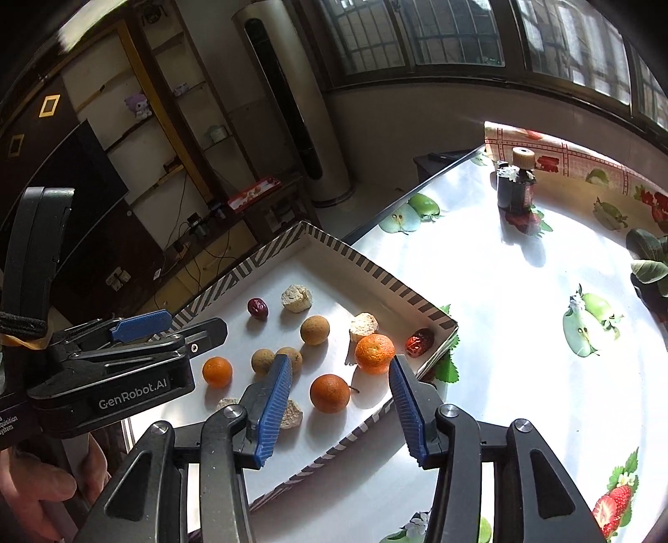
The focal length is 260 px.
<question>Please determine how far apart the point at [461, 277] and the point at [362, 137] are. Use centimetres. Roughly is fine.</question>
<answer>I get 175cm.</answer>
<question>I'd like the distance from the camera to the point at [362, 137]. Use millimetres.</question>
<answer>Around 1595mm.</answer>
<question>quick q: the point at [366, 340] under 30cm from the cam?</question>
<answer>Yes</answer>
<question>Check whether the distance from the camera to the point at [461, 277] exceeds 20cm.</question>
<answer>Yes</answer>
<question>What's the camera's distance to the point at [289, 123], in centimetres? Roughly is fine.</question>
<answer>Close to 146cm.</answer>
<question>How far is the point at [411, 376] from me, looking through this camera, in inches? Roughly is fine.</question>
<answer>About 4in.</answer>
